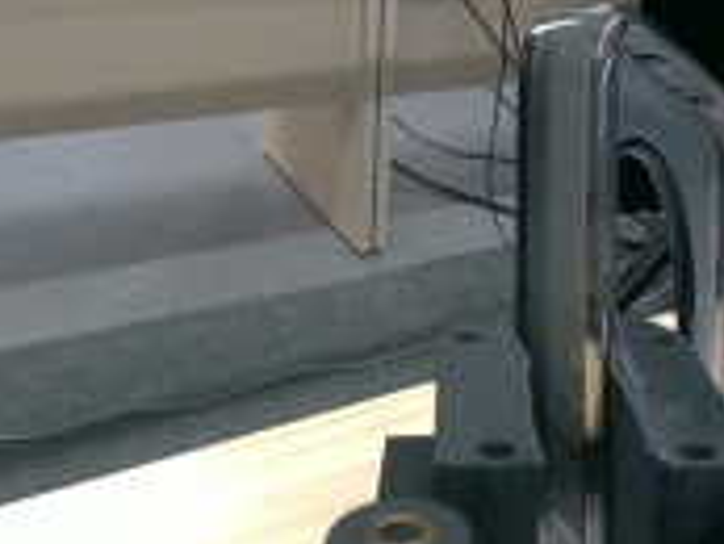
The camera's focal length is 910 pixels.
Report the depth difference of the surface at [441, 177] with respect to the surface at [115, 349]. A rough figure will do. Tell me briefly. The surface at [441, 177] is 0.6 meters farther back.
What's the distance to the surface at [253, 424] from the camera position? A rough figure will do. Tell me briefly. That's 1.4 meters.
How far from the camera would you say the surface at [274, 541] is? A rough figure will do. Tell me briefly. Close to 0.4 meters.
Depth of the surface at [236, 378] from the viewer? A rough figure will do. Tell me briefly. 1.5 meters.
Compared with the surface at [700, 6], is the surface at [106, 161] closer to the camera? No
